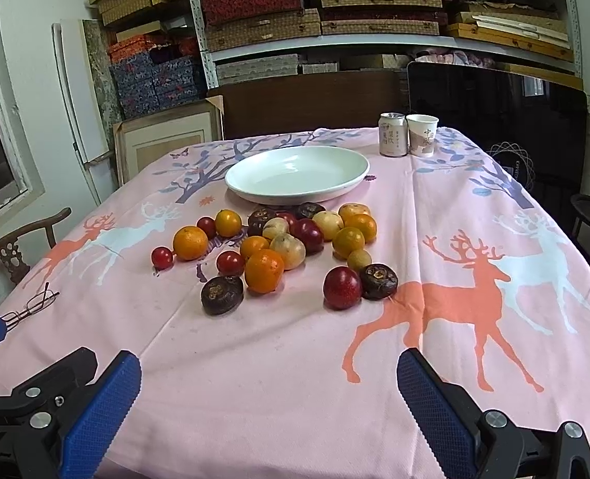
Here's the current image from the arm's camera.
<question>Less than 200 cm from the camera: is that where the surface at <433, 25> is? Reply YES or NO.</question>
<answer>YES.</answer>
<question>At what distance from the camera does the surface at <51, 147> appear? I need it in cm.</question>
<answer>Approx. 114.2 cm.</answer>
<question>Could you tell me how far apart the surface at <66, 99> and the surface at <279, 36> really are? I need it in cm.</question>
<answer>Approx. 107.4 cm.</answer>
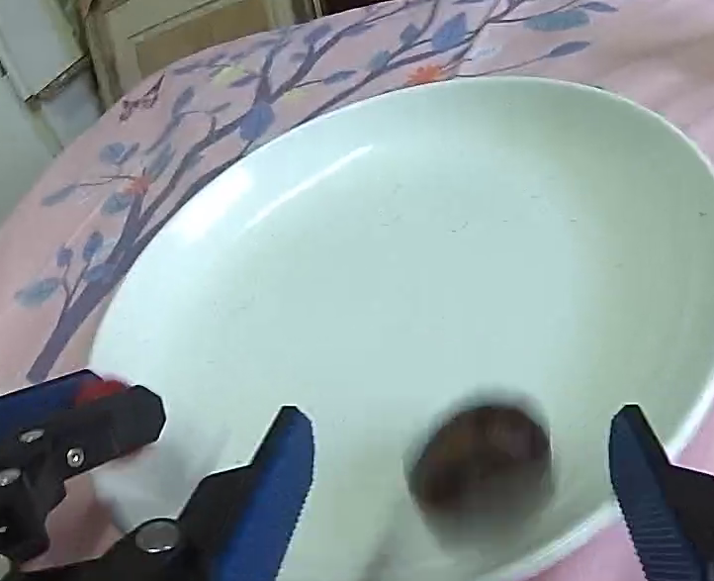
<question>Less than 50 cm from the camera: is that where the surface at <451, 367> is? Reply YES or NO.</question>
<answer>YES.</answer>
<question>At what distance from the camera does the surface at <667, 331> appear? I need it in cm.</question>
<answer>Approx. 16.8 cm.</answer>
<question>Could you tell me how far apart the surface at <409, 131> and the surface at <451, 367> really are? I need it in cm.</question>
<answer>Approx. 14.1 cm.</answer>
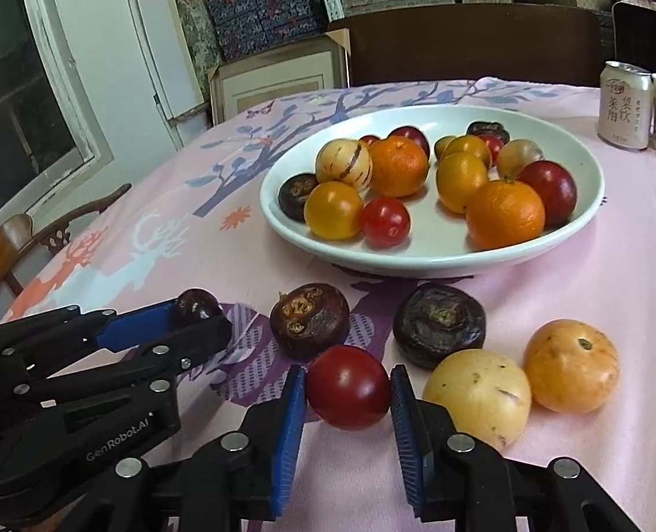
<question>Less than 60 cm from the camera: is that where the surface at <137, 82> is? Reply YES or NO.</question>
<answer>NO.</answer>
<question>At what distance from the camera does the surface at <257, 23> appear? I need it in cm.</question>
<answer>Approx. 120.6 cm.</answer>
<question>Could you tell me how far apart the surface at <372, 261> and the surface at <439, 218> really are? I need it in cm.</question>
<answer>Approx. 8.4 cm.</answer>
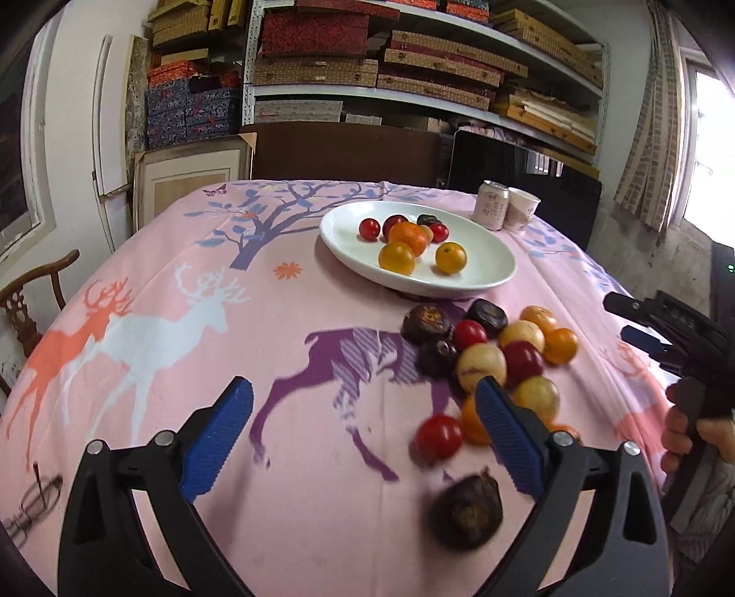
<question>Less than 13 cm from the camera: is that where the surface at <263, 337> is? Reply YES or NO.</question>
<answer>NO.</answer>
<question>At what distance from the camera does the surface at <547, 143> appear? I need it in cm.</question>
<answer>Approx. 109.2 cm.</answer>
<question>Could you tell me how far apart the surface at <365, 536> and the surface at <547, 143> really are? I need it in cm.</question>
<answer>Approx. 169.7 cm.</answer>
